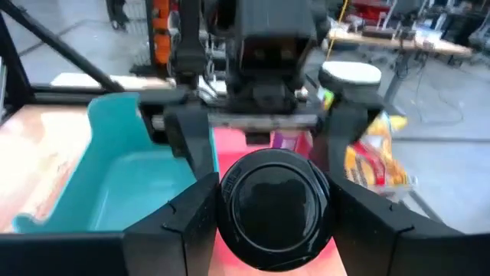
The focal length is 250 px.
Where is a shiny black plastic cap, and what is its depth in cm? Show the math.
Position in the image: (272, 201)
Edge pixels: (217, 210), (331, 210)
Apparent span = 331 − 217 = 114 px
Physical span ≈ 4.1 cm
Distance = focal length × physical span ÷ apparent span = 250 × 4.1 ÷ 114 = 9.0 cm
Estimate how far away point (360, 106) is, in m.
0.182
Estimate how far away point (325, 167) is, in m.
0.171
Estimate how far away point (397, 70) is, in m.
2.596
